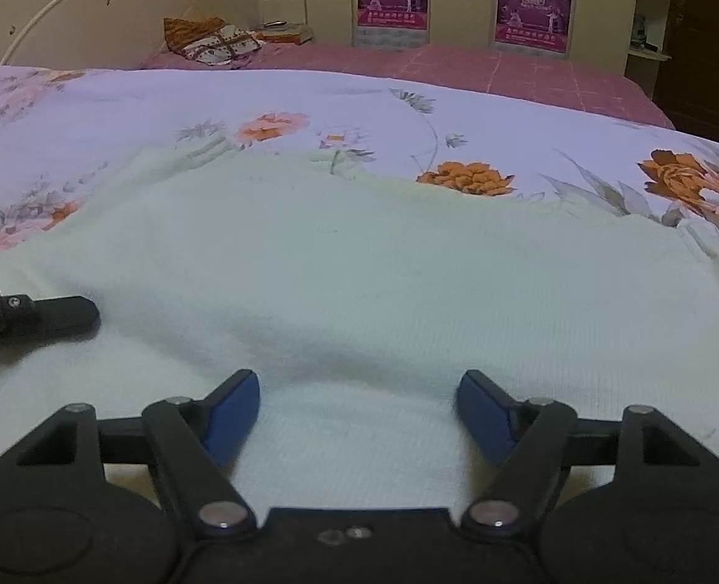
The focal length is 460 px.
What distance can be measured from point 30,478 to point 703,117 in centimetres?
336.3

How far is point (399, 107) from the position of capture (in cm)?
38.1

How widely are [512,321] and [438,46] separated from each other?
6.055 feet

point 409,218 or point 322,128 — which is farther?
point 322,128

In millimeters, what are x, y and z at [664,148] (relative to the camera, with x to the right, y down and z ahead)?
(277, -127, 336)

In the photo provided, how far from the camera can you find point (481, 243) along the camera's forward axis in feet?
0.680

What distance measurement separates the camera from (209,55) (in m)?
1.608

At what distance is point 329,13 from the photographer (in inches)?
87.21

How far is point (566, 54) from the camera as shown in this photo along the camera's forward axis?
2.001m

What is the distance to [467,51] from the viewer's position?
5.387 ft

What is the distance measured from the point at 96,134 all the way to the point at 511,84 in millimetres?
1289

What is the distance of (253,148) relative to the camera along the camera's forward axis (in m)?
0.326

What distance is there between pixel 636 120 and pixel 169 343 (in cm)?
142.1

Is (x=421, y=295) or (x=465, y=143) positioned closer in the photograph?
(x=421, y=295)

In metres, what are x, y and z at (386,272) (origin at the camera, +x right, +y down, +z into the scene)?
(0.011, -0.008, 0.190)

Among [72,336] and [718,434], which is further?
[72,336]

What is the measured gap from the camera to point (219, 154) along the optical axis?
1.028 ft
